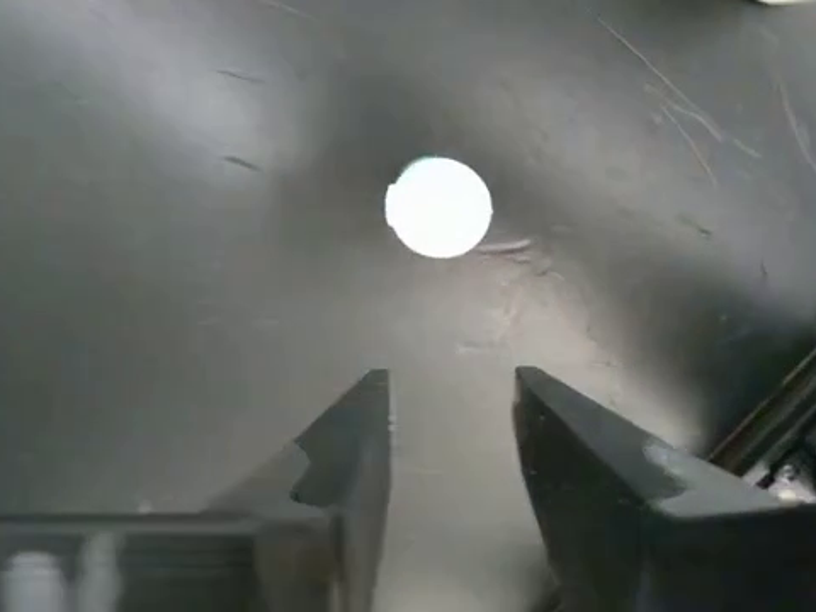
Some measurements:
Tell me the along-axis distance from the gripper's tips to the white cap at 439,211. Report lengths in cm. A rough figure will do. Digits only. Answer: 5
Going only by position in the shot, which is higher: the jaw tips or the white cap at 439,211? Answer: the white cap at 439,211
